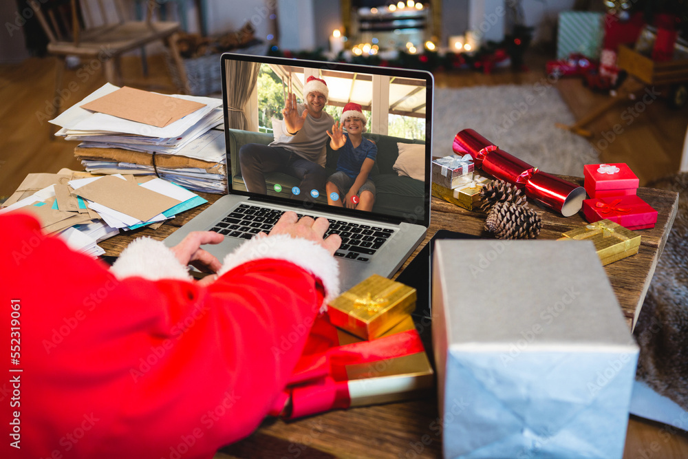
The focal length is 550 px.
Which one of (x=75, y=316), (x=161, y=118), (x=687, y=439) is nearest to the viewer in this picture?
(x=75, y=316)

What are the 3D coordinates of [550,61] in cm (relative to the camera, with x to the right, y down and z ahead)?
(151, -123, 402)

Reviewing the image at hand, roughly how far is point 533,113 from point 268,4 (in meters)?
2.22

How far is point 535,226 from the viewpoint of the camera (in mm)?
905

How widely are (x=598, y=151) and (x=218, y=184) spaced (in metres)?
2.36

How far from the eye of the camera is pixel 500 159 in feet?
3.56

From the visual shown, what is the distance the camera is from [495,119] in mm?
3223

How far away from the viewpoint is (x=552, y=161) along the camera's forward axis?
274 cm

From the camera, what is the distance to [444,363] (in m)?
0.55

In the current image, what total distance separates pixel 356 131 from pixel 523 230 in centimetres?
32

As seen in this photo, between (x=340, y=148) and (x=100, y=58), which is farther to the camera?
(x=100, y=58)

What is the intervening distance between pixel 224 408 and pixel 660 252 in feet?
2.54

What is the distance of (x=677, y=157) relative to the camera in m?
2.75

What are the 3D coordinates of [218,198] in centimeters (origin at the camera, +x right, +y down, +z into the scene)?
(-25, -6, 111)

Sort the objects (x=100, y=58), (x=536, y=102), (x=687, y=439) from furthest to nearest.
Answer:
(x=536, y=102)
(x=100, y=58)
(x=687, y=439)

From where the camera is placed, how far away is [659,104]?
332 centimetres

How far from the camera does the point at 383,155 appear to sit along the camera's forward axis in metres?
0.93

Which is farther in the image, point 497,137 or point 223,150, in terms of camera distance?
point 497,137

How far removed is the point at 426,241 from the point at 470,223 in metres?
0.11

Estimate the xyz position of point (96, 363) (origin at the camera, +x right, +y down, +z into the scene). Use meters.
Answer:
(-0.22, 0.12, 0.49)

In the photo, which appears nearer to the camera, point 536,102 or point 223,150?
point 223,150

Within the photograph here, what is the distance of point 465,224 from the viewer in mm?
988

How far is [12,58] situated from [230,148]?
4.06 meters
